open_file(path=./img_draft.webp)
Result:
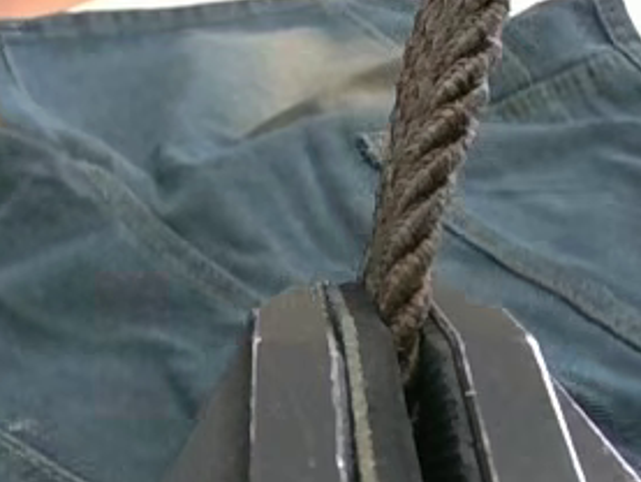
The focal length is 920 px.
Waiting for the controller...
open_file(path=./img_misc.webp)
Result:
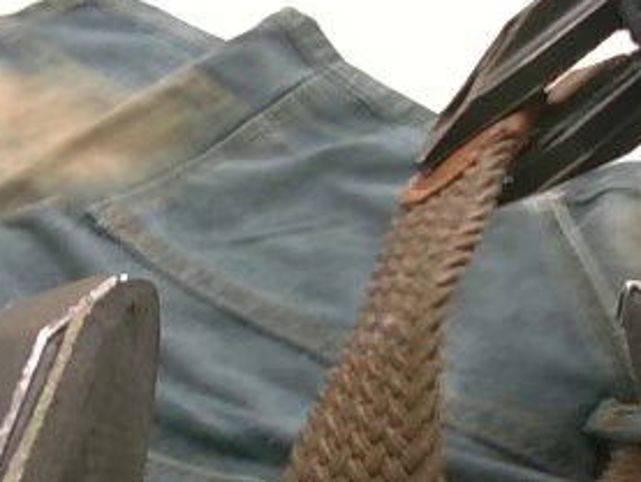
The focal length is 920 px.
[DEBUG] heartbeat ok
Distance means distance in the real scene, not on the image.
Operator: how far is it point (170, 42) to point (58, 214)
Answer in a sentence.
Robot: The actual distance between point (170, 42) and point (58, 214) is close to 7.4 inches.
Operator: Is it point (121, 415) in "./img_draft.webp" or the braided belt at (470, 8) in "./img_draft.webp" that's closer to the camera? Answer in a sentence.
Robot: Between point (121, 415) in "./img_draft.webp" and the braided belt at (470, 8) in "./img_draft.webp", the lens is nearest to the braided belt at (470, 8) in "./img_draft.webp".
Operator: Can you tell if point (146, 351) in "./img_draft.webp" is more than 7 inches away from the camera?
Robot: yep
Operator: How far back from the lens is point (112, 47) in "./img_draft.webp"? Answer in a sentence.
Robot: From the look of it, point (112, 47) in "./img_draft.webp" is 19.9 inches from the camera.
